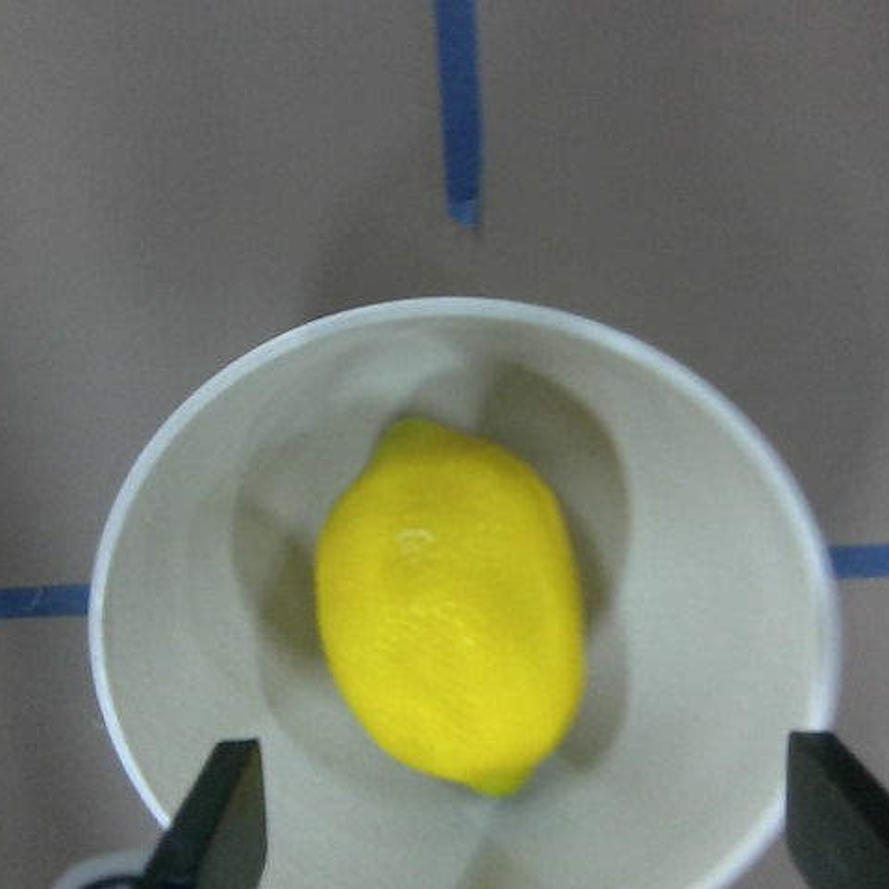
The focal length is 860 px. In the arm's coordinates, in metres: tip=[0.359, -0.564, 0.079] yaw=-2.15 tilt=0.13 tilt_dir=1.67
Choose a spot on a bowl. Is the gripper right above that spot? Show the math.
Bowl: pixel (702, 558)
Spot straight below the gripper: (522, 689)
Error right in the picture ≈ 0.043 m
Error up in the picture ≈ 0.018 m
Picture right, in the arm's axes = (cos(yaw), sin(yaw)) = (cos(-2.15), sin(-2.15)) = (-0.547, -0.837)
Picture up, in the arm's axes = (-sin(yaw), cos(yaw)) = (0.837, -0.547)
Move = error right × picture right + error up × picture up = 0.043 × (-0.547, -0.837) + 0.018 × (0.837, -0.547) = (-0.008, -0.046) m
Goal = tip + move = (0.359, -0.564) + (-0.008, -0.046) = (0.351, -0.610) m
Length of the move = √((-0.008)² + (-0.046)²) = 0.047 m
Lined up (within 0.02 m)? 0.047 ≥ 0.02, so no
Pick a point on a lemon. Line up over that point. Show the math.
Lemon: pixel (452, 601)
Spot straight below the gripper: (522, 689)
Error right in the picture ≈ -0.015 m
Error up in the picture ≈ 0.020 m
Picture right, in the arm's axes = (cos(yaw), sin(yaw)) = (cos(-2.15), sin(-2.15)) = (-0.547, -0.837)
Picture up, in the arm's axes = (-sin(yaw), cos(yaw)) = (0.837, -0.547)
Move = error right × picture right + error up × picture up = -0.015 × (-0.547, -0.837) + 0.020 × (0.837, -0.547) = (0.025, 0.002) m
Goal = tip + move = (0.359, -0.564) + (0.025, 0.002) = (0.384, -0.562) m
Length of the move = √(0.025² + 0.002²) = 0.025 m
Lined up before the move (within 0.02 m)? 0.025 ≥ 0.02, so no
